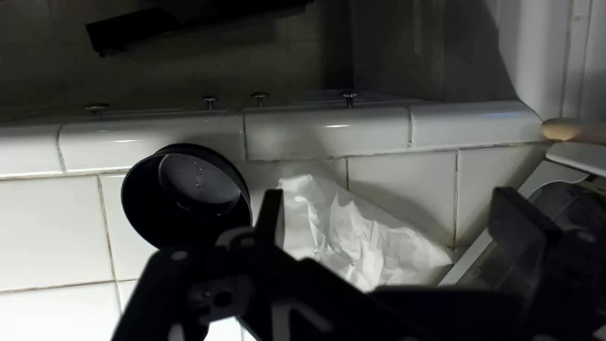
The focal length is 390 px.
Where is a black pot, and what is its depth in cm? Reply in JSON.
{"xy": [186, 199], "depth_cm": 34.4}
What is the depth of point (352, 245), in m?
0.354
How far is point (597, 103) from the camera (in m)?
0.375
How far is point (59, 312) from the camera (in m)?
0.357
